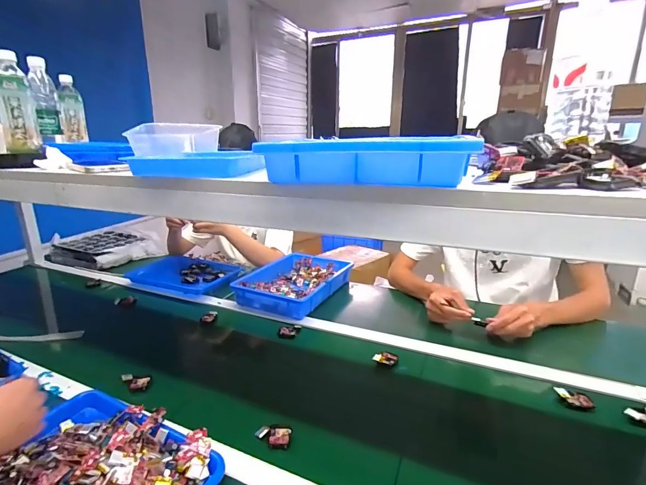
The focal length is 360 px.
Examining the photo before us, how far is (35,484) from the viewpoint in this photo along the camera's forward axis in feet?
1.36

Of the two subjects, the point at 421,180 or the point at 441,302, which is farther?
the point at 441,302

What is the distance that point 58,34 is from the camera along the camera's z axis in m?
1.24

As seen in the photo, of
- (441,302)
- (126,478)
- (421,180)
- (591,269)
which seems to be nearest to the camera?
(421,180)

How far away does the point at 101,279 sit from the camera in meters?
1.15

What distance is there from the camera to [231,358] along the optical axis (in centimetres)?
134.2

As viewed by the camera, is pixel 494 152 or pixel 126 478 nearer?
pixel 494 152

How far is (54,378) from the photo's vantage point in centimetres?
70.5

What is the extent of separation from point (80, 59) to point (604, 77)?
5.333 ft

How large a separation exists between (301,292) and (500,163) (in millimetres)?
750

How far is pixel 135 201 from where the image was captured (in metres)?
0.51

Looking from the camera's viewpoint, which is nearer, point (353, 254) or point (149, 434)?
point (149, 434)

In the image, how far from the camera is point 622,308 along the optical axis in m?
2.33

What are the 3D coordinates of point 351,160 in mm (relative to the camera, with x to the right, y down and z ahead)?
(27, -80, 358)

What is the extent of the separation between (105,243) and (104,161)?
30.64 inches

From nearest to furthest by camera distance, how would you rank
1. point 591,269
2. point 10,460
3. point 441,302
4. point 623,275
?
point 10,460
point 441,302
point 591,269
point 623,275

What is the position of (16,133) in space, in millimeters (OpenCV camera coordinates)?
(-583, -207, 641)

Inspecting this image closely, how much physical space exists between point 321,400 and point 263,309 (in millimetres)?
298

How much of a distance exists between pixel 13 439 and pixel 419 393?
684 mm

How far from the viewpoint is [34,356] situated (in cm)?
124.7

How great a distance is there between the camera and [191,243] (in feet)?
4.49

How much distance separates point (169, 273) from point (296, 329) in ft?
1.78

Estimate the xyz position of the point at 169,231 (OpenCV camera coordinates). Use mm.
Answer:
(-543, -39, 1236)
